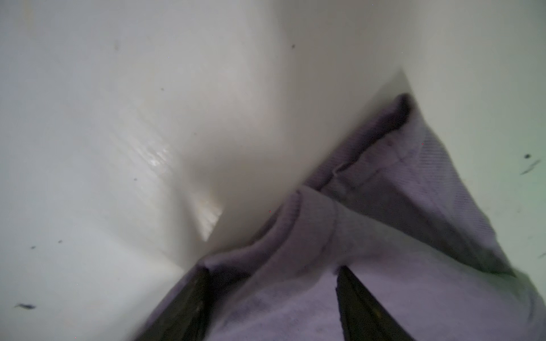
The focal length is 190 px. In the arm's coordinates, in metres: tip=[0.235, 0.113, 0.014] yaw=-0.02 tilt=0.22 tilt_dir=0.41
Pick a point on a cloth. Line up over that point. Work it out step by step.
Cloth: at (384, 214)
Going straight down, the gripper lands at: (266, 260)
Error right in the image ≈ 0.060 m
Error up in the image ≈ 0.024 m
Image right, in the arm's axes = (cos(yaw), sin(yaw)) = (cos(-0.02), sin(-0.02)) = (1.000, -0.020)
Image up, in the arm's axes = (-sin(yaw), cos(yaw)) = (0.020, 1.000)
Move = error right × image right + error up × image up = 0.060 × (1.000, -0.020) + 0.024 × (0.020, 1.000) = (0.060, 0.023) m
New position = tip + move = (0.235, 0.113) + (0.060, 0.023) = (0.295, 0.136) m
Length of the move = √(0.060² + 0.023²) = 0.064 m
Lined up to begin with (within 0.02 m)? 0.064 ≥ 0.02, so no
